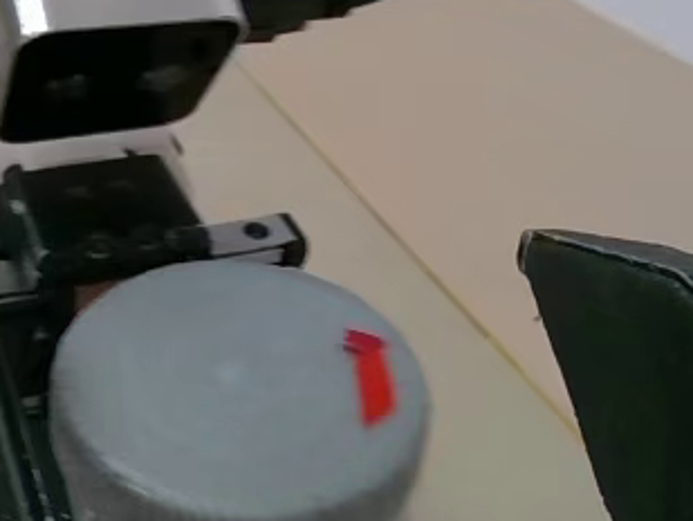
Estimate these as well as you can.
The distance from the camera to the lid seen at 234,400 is 118 millimeters.
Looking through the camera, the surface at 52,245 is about 160 millimeters away.
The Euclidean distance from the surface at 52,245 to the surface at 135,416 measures 59 millimeters.
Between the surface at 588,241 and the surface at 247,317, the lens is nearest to the surface at 588,241.
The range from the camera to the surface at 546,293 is 105 millimeters.
